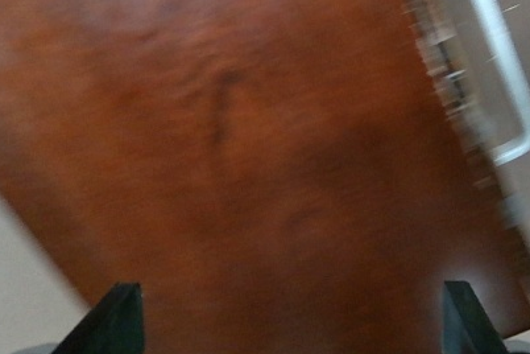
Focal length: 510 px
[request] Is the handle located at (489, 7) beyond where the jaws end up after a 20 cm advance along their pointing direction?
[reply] Yes
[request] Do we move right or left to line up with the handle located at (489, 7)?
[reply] Right
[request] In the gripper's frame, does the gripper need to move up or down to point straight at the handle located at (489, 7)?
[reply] Up
